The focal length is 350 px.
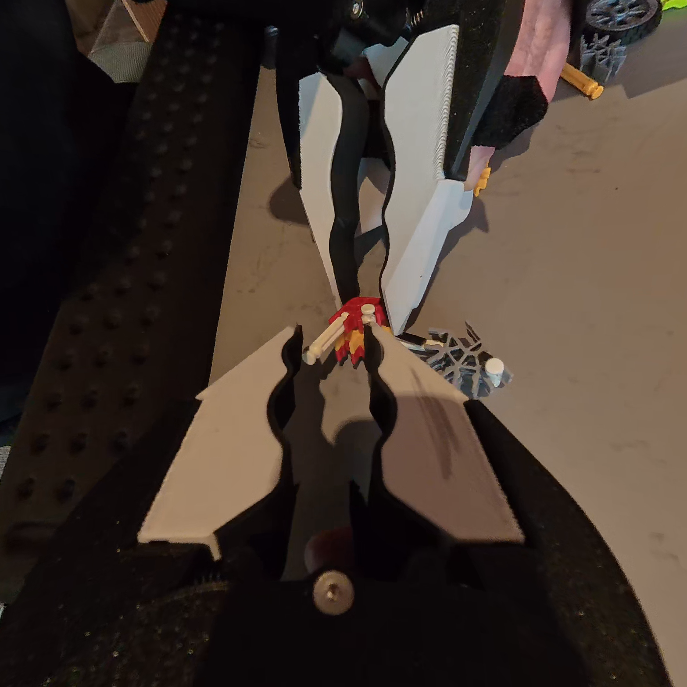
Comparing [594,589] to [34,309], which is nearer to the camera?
[594,589]

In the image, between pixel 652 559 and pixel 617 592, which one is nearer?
pixel 617 592

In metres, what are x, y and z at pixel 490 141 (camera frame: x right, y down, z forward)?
(0.054, -0.074, 0.137)

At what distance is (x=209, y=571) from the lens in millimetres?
59

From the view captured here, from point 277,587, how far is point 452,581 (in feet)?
0.112

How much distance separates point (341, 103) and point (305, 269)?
8.5 centimetres

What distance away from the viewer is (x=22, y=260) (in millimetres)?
229

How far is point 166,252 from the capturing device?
0.677 feet

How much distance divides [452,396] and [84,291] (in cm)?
21.8

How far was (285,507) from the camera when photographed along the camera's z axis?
0.226 ft

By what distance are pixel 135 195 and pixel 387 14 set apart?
186 mm

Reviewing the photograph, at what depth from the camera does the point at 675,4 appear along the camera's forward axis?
0.759ft

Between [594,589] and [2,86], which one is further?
[2,86]

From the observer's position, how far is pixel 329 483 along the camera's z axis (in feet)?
0.505

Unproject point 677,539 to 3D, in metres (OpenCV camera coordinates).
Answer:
(0.118, 0.069, 0.122)

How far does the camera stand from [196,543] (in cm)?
5.9

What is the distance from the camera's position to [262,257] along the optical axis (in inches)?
8.59
